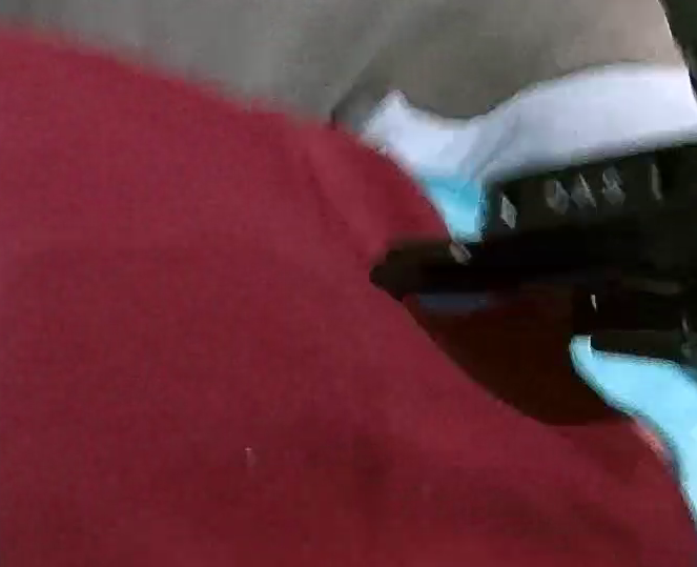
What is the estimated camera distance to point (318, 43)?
14.31 inches

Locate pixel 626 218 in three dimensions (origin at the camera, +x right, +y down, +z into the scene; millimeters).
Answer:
(63, -18, 137)

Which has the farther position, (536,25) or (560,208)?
(536,25)

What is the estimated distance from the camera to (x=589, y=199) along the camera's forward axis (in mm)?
143

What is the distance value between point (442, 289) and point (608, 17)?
1.003 feet

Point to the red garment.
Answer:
(219, 418)

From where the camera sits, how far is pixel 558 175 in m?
0.149

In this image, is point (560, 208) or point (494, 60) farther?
point (494, 60)

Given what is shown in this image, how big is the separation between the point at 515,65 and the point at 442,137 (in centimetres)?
7.3

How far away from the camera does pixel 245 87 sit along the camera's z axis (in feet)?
1.223

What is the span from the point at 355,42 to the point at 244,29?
6.7cm

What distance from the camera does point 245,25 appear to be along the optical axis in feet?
1.121

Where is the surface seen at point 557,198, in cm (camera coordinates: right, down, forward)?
(5.0, -2.2, 14.9)

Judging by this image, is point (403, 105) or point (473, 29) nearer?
point (473, 29)

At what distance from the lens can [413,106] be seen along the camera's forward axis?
1.441 ft

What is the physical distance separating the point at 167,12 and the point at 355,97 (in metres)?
0.139

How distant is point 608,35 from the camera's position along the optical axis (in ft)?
1.288

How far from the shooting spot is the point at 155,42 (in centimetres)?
33.5
